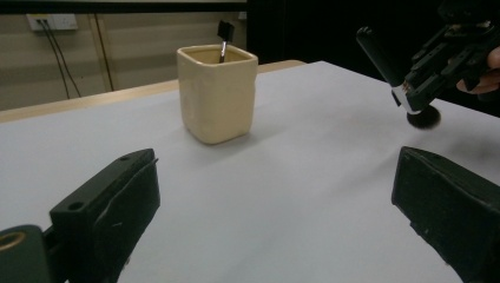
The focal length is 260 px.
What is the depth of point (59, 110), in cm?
43.1
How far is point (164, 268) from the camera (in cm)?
19.6
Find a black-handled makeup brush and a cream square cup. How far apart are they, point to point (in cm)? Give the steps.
Black-handled makeup brush: pixel (227, 27), depth ~ 34.3 cm
Cream square cup: pixel (216, 84), depth ~ 28.7 cm
Offset in the image plane ~ 8.9 cm
Depth offset = 34.3 - 28.7 = 5.6 cm
Straight-line distance = sqrt(offset in the image plane**2 + depth offset**2) = sqrt(8.9**2 + 5.6**2) = 10.5 cm
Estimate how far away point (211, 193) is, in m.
0.265
